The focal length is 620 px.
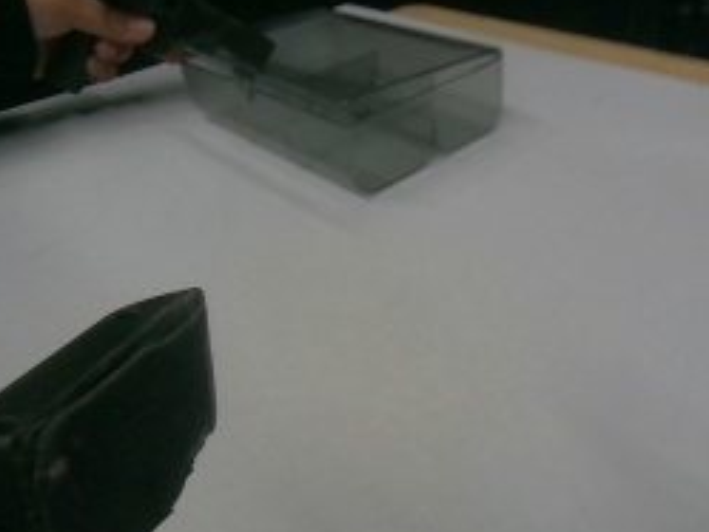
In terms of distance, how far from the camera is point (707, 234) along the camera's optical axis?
27.1 centimetres

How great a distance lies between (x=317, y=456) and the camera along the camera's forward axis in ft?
0.69

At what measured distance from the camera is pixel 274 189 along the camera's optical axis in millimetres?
367

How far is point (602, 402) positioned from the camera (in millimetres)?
205

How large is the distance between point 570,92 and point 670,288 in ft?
0.72

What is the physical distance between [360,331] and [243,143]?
0.21 m

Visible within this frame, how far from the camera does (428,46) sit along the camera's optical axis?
39.4cm

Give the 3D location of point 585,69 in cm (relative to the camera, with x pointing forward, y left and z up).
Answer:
(45.4, -17.6, 15.0)

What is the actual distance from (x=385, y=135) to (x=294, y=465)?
19.1 centimetres

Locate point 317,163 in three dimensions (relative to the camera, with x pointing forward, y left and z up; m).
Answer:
(0.368, 0.020, 0.059)

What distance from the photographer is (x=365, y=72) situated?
1.393ft

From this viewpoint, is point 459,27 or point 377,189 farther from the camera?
point 459,27

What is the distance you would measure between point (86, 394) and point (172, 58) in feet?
1.43

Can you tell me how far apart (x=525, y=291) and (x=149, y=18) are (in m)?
0.32

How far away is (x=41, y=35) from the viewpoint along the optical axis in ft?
1.40

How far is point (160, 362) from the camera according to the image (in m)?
0.08

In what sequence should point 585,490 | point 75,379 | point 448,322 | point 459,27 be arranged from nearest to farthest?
point 75,379
point 585,490
point 448,322
point 459,27

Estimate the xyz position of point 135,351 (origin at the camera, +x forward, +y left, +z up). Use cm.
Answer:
(7.7, 2.5, -1.0)

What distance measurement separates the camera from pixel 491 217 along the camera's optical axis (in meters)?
0.31

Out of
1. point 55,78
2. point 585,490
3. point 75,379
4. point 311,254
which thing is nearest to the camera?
point 75,379

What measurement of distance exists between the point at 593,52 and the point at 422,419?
0.45 m

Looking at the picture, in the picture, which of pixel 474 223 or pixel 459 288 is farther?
pixel 474 223
